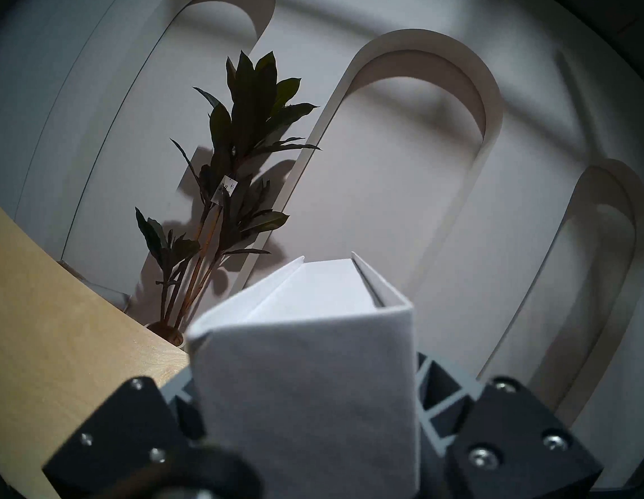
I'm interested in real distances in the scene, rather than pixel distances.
est. distance point (x=222, y=29) to point (x=127, y=377):
197 centimetres
point (x=77, y=105) distance from lens:
141 centimetres
point (x=431, y=319) camera depth:
127 centimetres
